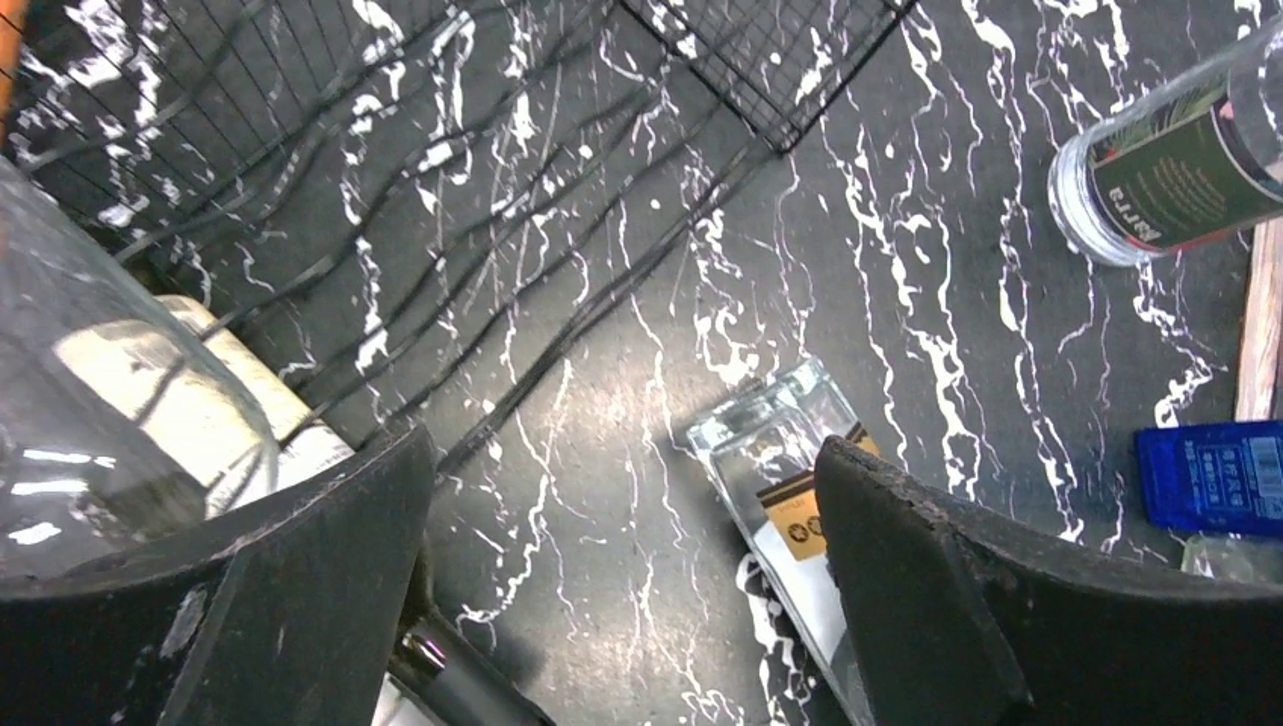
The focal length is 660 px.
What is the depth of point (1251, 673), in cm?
4.9
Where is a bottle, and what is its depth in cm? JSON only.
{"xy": [1164, 177], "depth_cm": 34.3}
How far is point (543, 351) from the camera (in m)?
0.348
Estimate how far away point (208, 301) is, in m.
0.322
